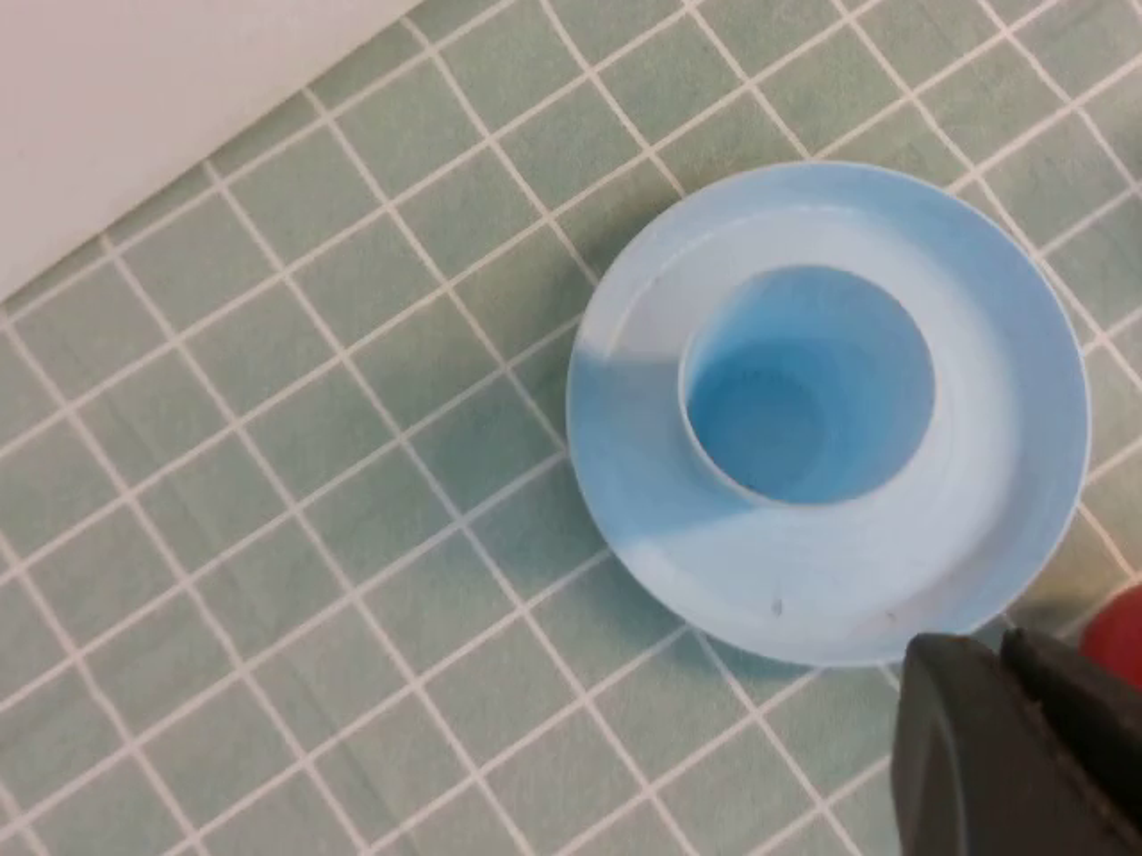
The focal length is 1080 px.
### If the picture stays fixed, which way must the frame move to put the cup in the centre, right or left?
right

### Which half of the picture would contain the cup, left or right, after a flip that keeps the left and right edges where they are?
right

